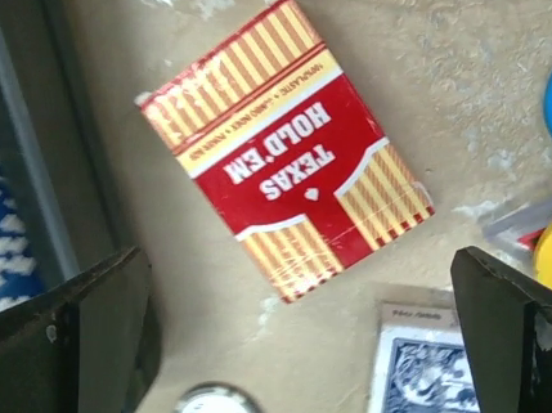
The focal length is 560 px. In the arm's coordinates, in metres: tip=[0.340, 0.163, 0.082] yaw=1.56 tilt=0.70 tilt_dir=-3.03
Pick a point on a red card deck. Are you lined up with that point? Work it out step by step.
Red card deck: at (287, 146)
Spot straight below the gripper: (314, 218)
Gap right in the picture ≈ -0.009 m
Gap up in the picture ≈ 0.025 m
Picture right, in the arm's axes = (cos(yaw), sin(yaw)) = (cos(1.56), sin(1.56)) = (0.011, 1.000)
Picture up, in the arm's axes = (-sin(yaw), cos(yaw)) = (-1.000, 0.011)
Move = gap right × picture right + gap up × picture up = -0.009 × (0.011, 1.000) + 0.025 × (-1.000, 0.011) = (-0.025, -0.009) m
New position = tip + move = (0.340, 0.163) + (-0.025, -0.009) = (0.315, 0.154) m
Distance to move = √((-0.025)² + (-0.009)²) = 0.027 m
Lined up (within 0.02 m)? 0.027 ≥ 0.02, so no
